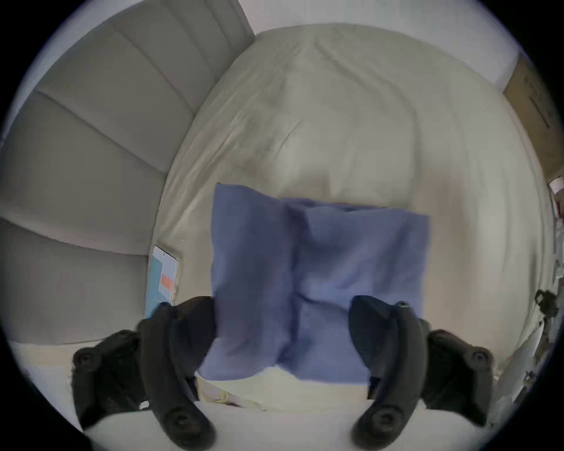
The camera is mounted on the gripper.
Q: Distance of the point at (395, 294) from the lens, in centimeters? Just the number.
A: 14.3
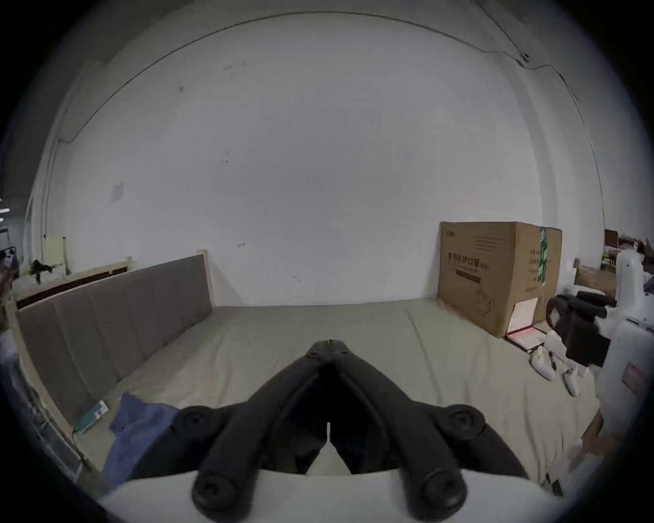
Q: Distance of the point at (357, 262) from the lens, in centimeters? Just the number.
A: 113.1
